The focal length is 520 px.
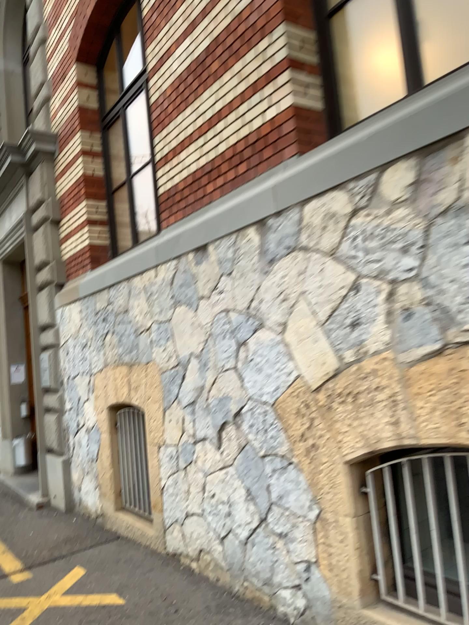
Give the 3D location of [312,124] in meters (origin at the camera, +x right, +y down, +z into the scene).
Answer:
(0.45, -1.02, 2.91)

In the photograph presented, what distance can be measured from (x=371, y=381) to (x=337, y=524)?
794mm

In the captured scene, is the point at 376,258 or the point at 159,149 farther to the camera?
the point at 159,149

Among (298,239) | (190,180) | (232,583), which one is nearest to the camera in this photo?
(298,239)

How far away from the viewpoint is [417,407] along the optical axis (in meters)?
2.15

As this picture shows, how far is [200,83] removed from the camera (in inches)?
147

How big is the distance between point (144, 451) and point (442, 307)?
10.9 ft

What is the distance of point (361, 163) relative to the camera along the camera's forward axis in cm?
237

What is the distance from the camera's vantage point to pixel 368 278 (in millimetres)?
2363

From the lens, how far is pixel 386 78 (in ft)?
9.26

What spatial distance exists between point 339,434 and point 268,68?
2.14 meters

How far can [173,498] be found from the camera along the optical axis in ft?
13.3

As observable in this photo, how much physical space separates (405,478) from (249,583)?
1404 mm

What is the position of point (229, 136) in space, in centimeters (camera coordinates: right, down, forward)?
(-3, -113, 345)

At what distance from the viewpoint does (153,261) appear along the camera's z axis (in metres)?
4.23

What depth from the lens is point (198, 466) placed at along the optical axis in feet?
12.2

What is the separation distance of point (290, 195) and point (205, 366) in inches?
54.2

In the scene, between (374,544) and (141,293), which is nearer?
(374,544)

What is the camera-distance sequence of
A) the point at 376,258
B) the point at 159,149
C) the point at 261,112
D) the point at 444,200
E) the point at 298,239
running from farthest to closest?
the point at 159,149 → the point at 261,112 → the point at 298,239 → the point at 376,258 → the point at 444,200

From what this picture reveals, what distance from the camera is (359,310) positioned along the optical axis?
2416 millimetres

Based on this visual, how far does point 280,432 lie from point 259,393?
28 centimetres

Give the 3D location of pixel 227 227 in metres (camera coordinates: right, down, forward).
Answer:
(-0.04, -0.50, 3.31)

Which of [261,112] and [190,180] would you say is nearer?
[261,112]
